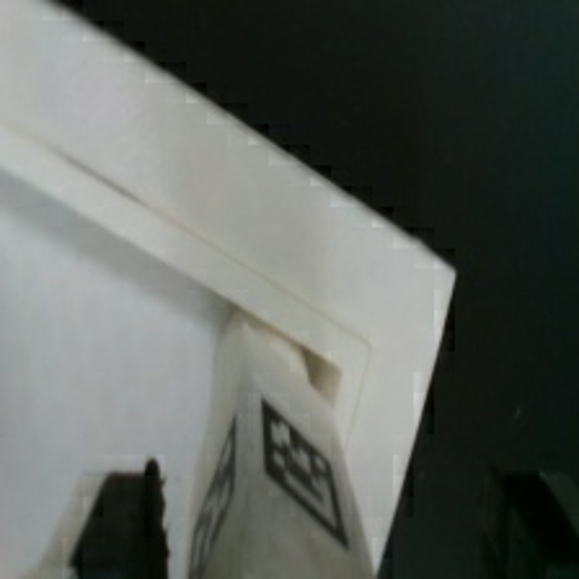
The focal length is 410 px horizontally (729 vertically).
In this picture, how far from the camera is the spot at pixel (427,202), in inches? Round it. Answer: 6 inches
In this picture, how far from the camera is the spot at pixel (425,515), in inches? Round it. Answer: 7 inches
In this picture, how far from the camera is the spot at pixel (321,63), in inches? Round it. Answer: 5 inches
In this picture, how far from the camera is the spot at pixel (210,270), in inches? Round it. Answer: 5 inches
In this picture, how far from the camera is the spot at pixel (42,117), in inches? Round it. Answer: 4 inches
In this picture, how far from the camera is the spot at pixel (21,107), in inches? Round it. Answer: 4 inches
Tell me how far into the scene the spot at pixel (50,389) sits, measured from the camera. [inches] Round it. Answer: 6 inches
